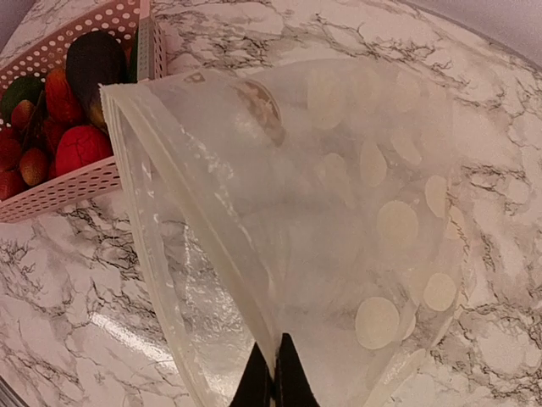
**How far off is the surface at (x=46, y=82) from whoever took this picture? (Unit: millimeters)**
284 millimeters.

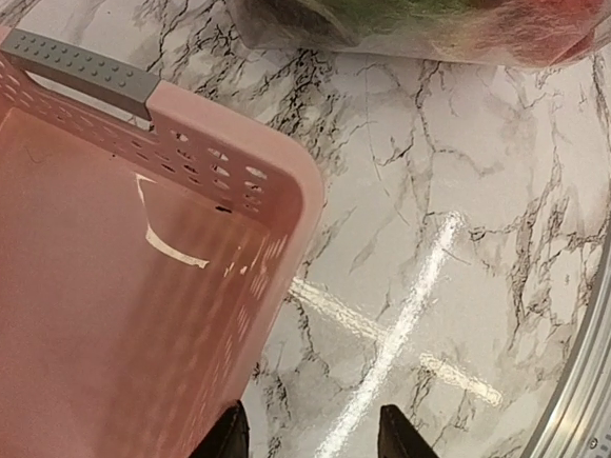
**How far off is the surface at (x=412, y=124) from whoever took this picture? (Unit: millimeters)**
204 millimeters.

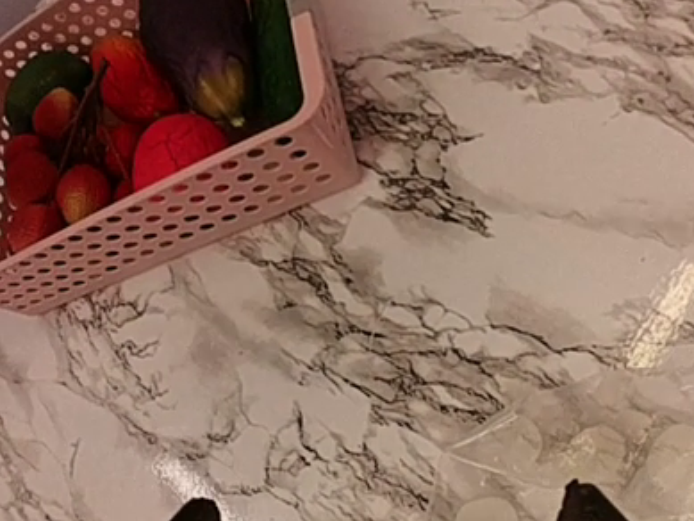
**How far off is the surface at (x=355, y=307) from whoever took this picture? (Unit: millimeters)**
321 millimeters.

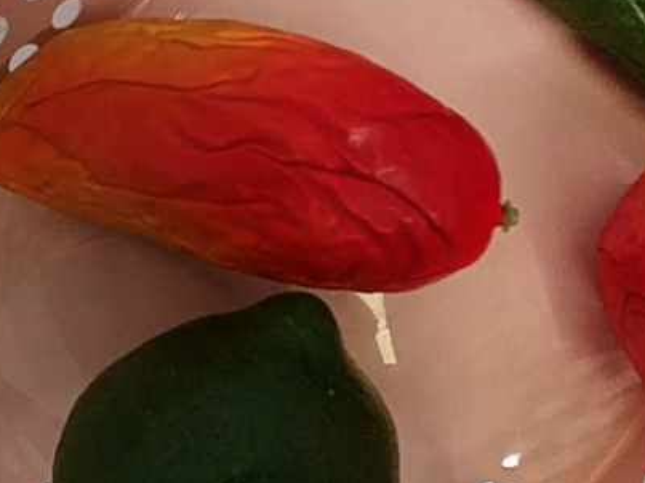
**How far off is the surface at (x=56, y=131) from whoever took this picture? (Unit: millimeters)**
89 millimeters.

